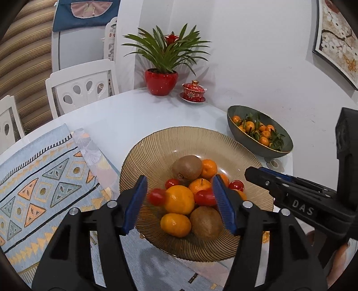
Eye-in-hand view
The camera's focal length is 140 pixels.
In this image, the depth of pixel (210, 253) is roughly 14.1 cm.
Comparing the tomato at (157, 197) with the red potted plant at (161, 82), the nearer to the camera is the tomato.
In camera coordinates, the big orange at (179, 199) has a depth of 19.8 cm.
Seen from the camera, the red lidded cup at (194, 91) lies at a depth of 53.8 cm.
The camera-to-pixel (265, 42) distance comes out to 34.3 cm.
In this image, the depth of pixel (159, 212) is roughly 21.5 cm.
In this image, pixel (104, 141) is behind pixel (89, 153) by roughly 5.7 cm.
